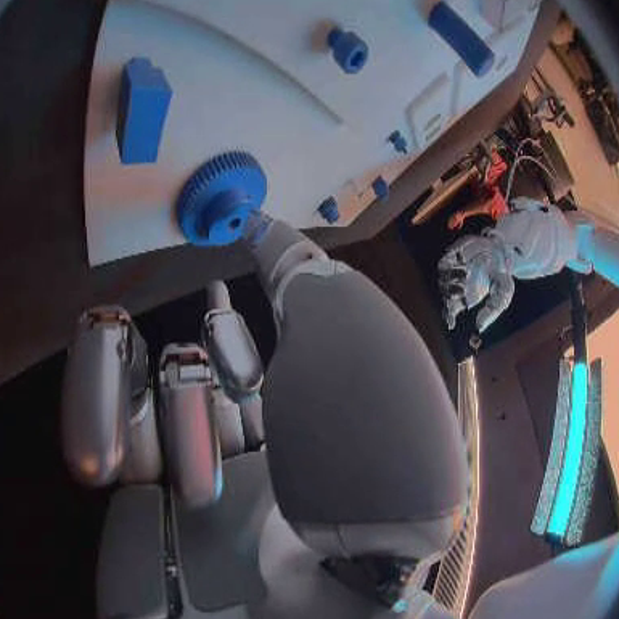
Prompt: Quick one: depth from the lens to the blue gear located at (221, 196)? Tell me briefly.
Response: The depth is 10.9 cm.

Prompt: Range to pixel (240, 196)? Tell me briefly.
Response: It's roughly 11.4 cm from the lens.

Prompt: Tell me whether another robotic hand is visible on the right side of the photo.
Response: Yes, there is another robotic hand on the right.

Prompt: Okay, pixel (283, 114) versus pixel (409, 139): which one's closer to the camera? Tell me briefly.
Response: The nearer one is pixel (283, 114).

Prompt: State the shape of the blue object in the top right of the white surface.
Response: A long cylinder.

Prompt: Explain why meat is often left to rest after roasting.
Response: Resting lets the juices settle back through the meat, so less runs out when it is cut.

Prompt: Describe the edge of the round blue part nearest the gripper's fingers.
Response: Its edge is lined with small, evenly spaced teeth.

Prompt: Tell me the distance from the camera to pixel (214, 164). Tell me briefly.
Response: Its depth is about 10.0 cm.

